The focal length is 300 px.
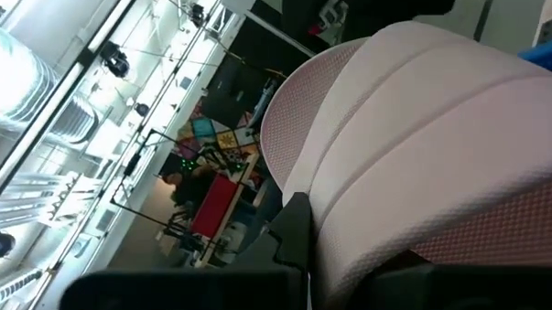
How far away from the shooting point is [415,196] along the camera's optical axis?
0.062m

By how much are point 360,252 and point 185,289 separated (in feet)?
0.131

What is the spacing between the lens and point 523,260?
0.105m

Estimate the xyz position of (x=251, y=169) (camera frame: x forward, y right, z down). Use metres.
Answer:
(2.858, -0.235, 0.140)

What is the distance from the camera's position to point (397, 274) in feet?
0.145

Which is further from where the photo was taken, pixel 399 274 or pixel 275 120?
pixel 275 120

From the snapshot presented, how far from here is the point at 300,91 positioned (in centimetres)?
14.3

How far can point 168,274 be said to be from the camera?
35 mm

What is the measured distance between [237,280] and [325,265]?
0.151 ft

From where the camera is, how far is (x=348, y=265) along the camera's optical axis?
64 millimetres

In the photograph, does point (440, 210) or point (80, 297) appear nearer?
point (80, 297)

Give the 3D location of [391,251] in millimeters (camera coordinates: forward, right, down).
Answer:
(60, 24, 20)

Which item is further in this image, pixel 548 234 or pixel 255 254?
pixel 548 234

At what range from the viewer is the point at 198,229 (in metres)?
2.575

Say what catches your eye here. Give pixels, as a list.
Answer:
- held pink slide [429,152]

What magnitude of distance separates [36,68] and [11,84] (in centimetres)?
24.0

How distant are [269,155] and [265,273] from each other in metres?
0.117

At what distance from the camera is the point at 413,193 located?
63mm
